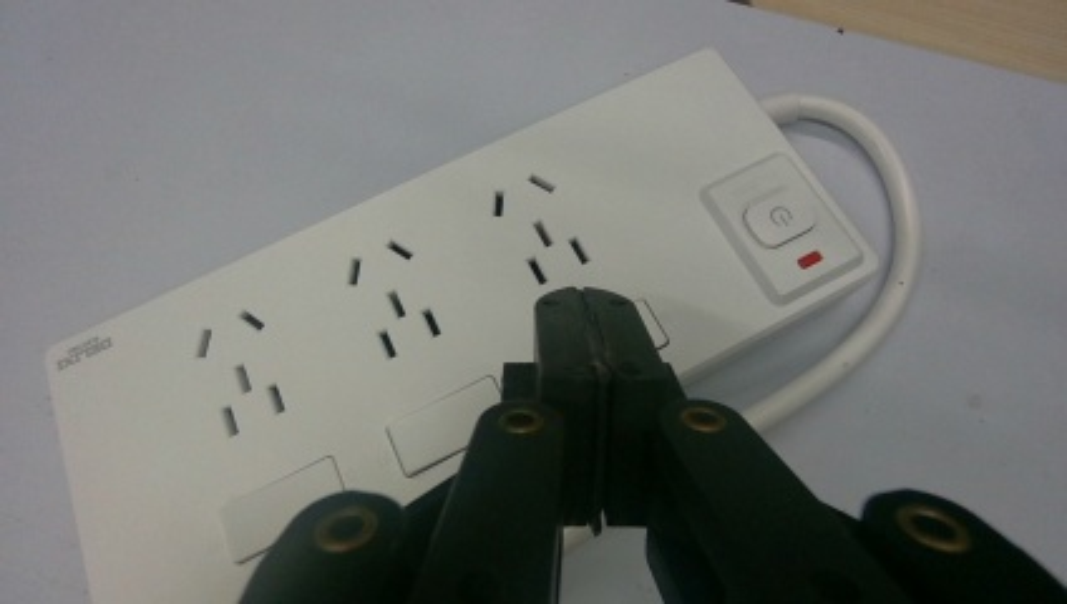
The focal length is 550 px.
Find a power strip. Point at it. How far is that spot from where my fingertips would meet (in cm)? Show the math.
Where the fingertips would meet: pixel (576, 333), depth ≈ 11.2 cm
Power strip: pixel (295, 383), depth ≈ 14.1 cm
Forward = object depth - fingertip depth = 14.1 - 11.2 = 2.9 cm
Right of the fingertips ≈ -7.0 cm
Down from the fingertips ≈ 1.5 cm
Total distance = √(forward² + right² + down²) = √(2.9² + (-7.0)² + 1.5²) = 7.7 cm
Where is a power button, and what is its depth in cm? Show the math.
Location: (778, 217)
Edge pixels: (767, 198), (792, 239)
Apparent span = √((792 - 767)² + (239 - 198)²) = 48 px
Actual span ≈ 1.3 cm
Depth = focal length × actual span / apparent span = 550 × 1.3 / 48 = 14.9 cm
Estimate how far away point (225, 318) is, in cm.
14.7
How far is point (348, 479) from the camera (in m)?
0.13
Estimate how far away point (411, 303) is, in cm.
14.6
